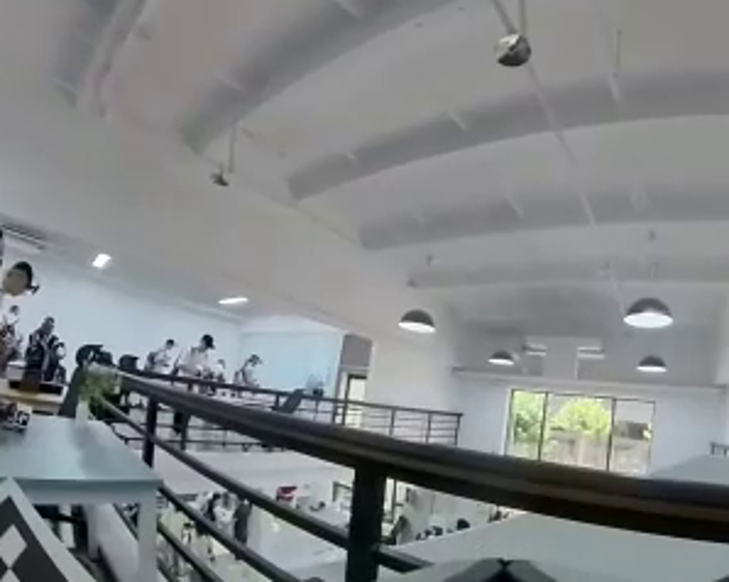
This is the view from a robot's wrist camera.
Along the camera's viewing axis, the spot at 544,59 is 8.6 feet out.
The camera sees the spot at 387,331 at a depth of 20.5 feet.
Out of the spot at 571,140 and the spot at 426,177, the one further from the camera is the spot at 426,177.
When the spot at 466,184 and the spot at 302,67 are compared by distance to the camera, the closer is the spot at 302,67.
